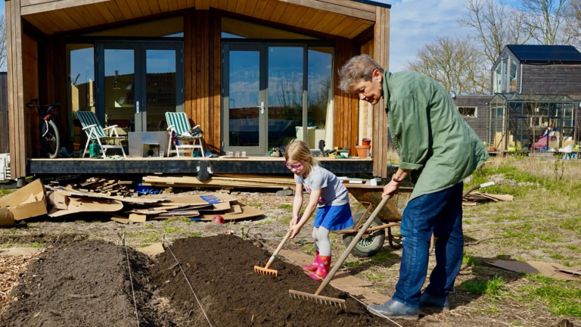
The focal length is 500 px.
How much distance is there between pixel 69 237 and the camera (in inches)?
228

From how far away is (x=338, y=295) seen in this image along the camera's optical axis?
11.1 ft

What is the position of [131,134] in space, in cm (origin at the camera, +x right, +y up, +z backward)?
(-326, 60, -1027)

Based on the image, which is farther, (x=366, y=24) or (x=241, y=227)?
(x=366, y=24)

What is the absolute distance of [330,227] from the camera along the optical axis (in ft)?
13.8

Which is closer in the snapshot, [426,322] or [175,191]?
[426,322]

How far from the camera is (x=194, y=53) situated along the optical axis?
35.5 feet

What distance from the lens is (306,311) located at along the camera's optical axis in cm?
315

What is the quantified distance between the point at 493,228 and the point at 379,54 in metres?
3.89

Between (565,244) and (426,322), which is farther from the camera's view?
(565,244)

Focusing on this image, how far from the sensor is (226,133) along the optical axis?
1111cm

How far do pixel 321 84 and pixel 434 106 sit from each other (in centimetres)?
837

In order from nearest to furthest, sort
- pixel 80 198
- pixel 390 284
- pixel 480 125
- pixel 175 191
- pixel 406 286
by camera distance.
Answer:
pixel 406 286
pixel 390 284
pixel 80 198
pixel 175 191
pixel 480 125

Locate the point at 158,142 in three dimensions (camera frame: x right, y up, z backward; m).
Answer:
(-2.74, 0.43, -10.43)

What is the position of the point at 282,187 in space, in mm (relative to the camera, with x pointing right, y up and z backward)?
(-156, -469, -9867)

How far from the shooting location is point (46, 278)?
12.9 feet

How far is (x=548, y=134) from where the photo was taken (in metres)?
21.1

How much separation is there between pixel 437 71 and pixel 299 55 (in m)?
21.8

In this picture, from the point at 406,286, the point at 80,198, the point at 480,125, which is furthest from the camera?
the point at 480,125

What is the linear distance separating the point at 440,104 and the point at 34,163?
817cm

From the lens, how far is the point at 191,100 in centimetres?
1094

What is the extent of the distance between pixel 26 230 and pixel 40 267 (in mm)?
2399

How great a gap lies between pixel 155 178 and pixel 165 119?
2.23 m
